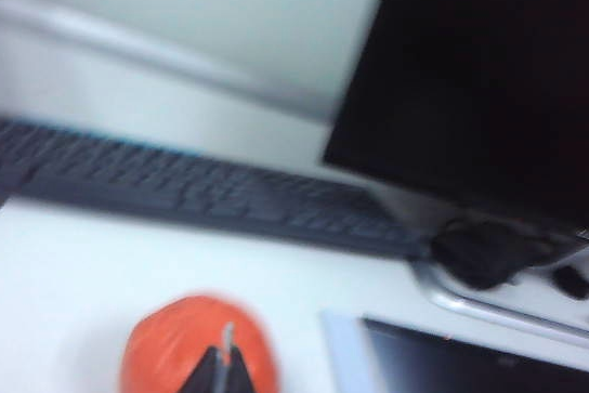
Along the approach direction, how far must the gripper still advance to reach the keyboard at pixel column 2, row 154?
Answer: 11 in.
How far across, left or right, is the keyboard from the jaws?
Answer: Left by 8 in.
